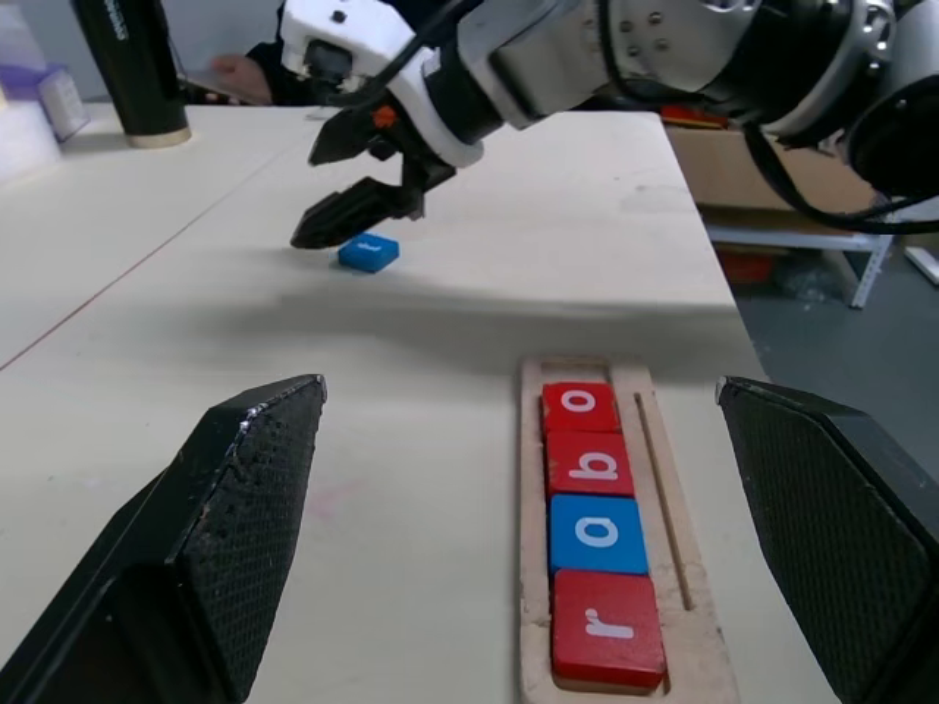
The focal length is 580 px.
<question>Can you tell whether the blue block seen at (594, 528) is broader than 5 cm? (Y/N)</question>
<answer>N</answer>
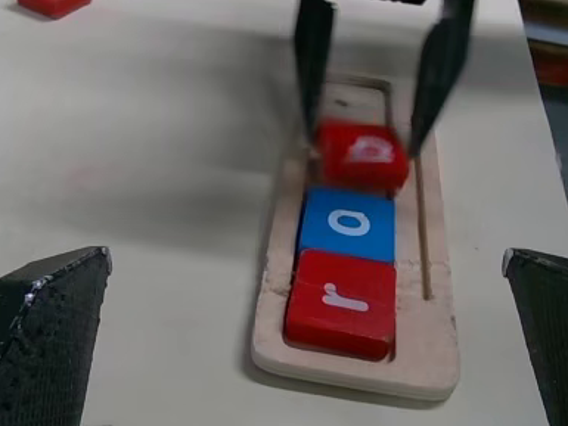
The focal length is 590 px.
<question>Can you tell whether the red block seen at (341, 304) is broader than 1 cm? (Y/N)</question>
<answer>Y</answer>
